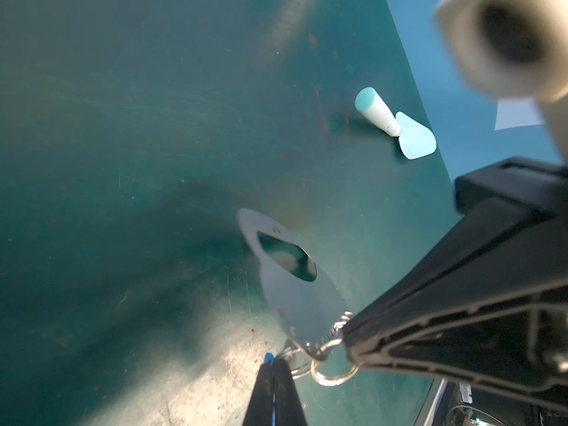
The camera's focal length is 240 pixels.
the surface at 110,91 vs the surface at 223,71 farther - the surface at 223,71
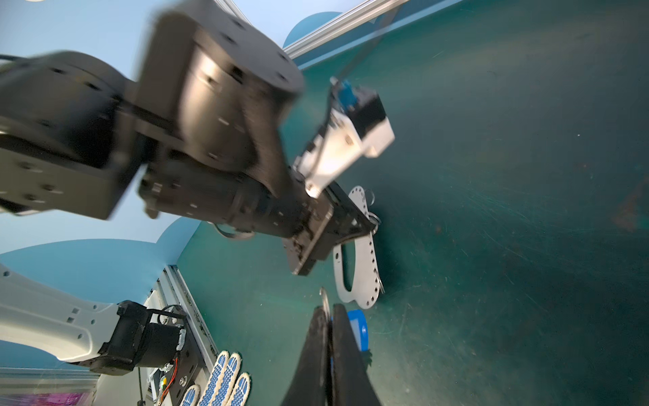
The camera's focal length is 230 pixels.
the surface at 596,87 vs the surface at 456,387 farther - the surface at 596,87
